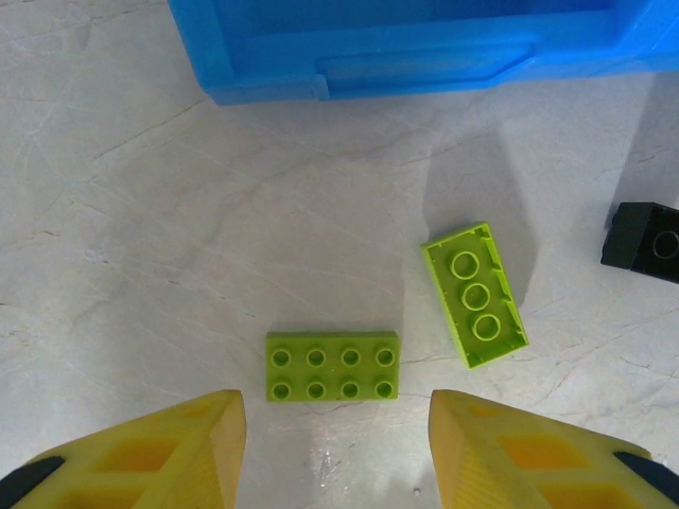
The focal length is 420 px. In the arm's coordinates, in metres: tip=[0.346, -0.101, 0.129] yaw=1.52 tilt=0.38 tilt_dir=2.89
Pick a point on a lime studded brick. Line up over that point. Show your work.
Lime studded brick: pixel (332, 366)
Where the gripper would land: (316, 310)
Gap right in the picture: about 0.007 m
Gap up in the picture: about -0.026 m
Picture right, in the arm's axes = (cos(yaw), sin(yaw)) = (cos(1.52), sin(1.52)) = (0.051, 0.999)
Picture up, in the arm's axes = (-sin(yaw), cos(yaw)) = (-0.999, 0.051)
Move = gap right * picture right + gap up * picture up = 0.007 * (0.051, 0.999) + (-0.026) * (-0.999, 0.051) = (0.026, 0.006) m
Goal = tip + move = (0.346, -0.101) + (0.026, 0.006) = (0.372, -0.095) m
Distance to move = sqrt(0.026^2 + 0.006^2) = 0.027 m
Lined up before moving (within 0.02 m)? 0.027 >= 0.02, so no
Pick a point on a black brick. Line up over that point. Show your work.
Black brick: pixel (644, 241)
Where the gripper would land: (316, 310)
Gap right in the picture: about 0.146 m
Gap up in the picture: about 0.032 m
Picture right, in the arm's axes = (cos(yaw), sin(yaw)) = (cos(1.52), sin(1.52)) = (0.051, 0.999)
Picture up, in the arm's axes = (-sin(yaw), cos(yaw)) = (-0.999, 0.051)
Move = gap right * picture right + gap up * picture up = 0.146 * (0.051, 0.999) + 0.032 * (-0.999, 0.051) = (-0.025, 0.147) m
Goal = tip + move = (0.346, -0.101) + (-0.025, 0.147) = (0.321, 0.046) m
Distance to move = sqrt((-0.025)^2 + 0.147^2) = 0.149 m
Lined up before moving (within 0.02 m)? 0.149 >= 0.02, so no
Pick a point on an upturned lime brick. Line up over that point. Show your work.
Upturned lime brick: pixel (475, 295)
Where the gripper would land: (316, 310)
Gap right in the picture: about 0.075 m
Gap up in the picture: about 0.008 m
Picture right, in the arm's axes = (cos(yaw), sin(yaw)) = (cos(1.52), sin(1.52)) = (0.051, 0.999)
Picture up, in the arm's axes = (-sin(yaw), cos(yaw)) = (-0.999, 0.051)
Move = gap right * picture right + gap up * picture up = 0.075 * (0.051, 0.999) + 0.008 * (-0.999, 0.051) = (-0.004, 0.075) m
Goal = tip + move = (0.346, -0.101) + (-0.004, 0.075) = (0.342, -0.026) m
Distance to move = sqrt((-0.004)^2 + 0.075^2) = 0.075 m
Lined up before moving (within 0.02 m)? 0.075 >= 0.02, so no
